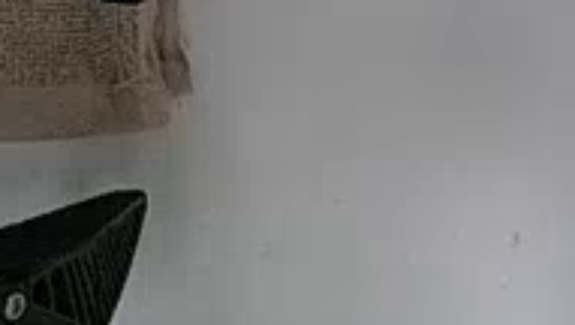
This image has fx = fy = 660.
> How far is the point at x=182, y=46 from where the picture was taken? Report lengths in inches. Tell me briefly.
The point at x=182, y=46 sits 8.7 inches from the camera.
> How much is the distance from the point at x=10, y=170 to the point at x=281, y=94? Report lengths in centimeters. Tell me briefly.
As the crow flies, the point at x=10, y=170 to the point at x=281, y=94 is 8.8 centimeters.
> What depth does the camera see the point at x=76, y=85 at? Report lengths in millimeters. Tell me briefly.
The point at x=76, y=85 appears at a camera distance of 210 millimeters.
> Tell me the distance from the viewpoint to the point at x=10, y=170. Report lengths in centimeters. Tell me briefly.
Looking through the camera, the point at x=10, y=170 is about 20.8 centimeters away.
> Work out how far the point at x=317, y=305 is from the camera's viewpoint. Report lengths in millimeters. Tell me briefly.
The estimated depth of the point at x=317, y=305 from the camera is 231 millimeters.
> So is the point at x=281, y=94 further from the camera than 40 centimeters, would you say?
no
